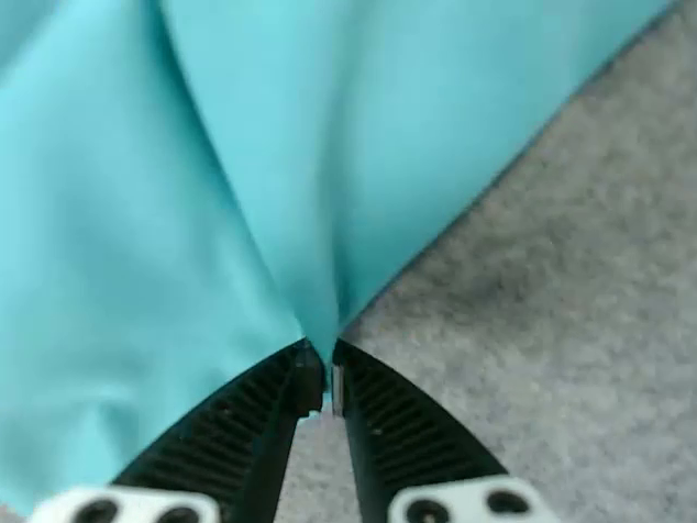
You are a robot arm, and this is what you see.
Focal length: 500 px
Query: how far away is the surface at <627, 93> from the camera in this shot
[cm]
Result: I'd say 10.9 cm.
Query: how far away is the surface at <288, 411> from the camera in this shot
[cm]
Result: Somewhere near 10.7 cm.
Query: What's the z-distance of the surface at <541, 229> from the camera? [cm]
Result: Around 12.2 cm.
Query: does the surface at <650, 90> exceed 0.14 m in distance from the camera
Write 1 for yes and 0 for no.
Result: 0
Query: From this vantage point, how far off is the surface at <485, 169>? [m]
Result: 0.111 m from the camera.
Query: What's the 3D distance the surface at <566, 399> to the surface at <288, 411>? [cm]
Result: About 8.3 cm apart.
